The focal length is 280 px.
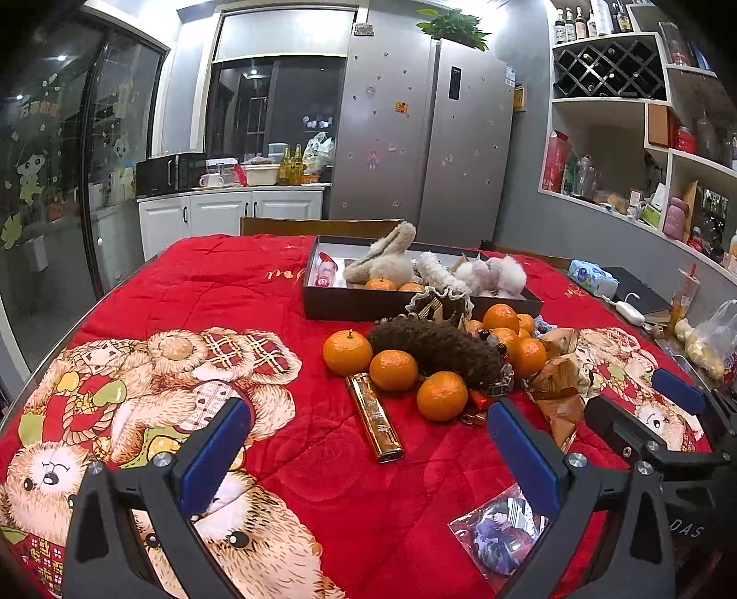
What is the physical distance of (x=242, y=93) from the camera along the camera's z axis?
1477 millimetres

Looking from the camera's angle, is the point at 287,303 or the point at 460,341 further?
the point at 287,303

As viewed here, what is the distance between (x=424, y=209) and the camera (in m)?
1.317

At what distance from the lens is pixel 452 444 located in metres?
0.180

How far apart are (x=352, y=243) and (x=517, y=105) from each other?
147.9 cm

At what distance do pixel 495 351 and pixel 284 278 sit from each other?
296 mm

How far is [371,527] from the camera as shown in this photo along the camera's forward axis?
4.86 inches

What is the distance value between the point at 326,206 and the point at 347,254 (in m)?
1.319

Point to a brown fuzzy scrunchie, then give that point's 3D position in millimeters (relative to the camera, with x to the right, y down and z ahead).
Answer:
(437,345), at (52, 22, 208)

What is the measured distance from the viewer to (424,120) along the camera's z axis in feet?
3.555

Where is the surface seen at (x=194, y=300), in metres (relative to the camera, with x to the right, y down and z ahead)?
(-0.221, -0.020, 0.308)

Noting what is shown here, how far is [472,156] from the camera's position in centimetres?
119.3

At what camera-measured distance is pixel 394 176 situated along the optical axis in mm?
1215

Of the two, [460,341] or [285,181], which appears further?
[285,181]

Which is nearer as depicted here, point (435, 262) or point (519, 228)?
point (435, 262)

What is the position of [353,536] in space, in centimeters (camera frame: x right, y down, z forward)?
(-0.8, 11.8, 11.8)

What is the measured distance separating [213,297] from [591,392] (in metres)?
0.465

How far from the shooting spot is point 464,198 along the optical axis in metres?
1.307
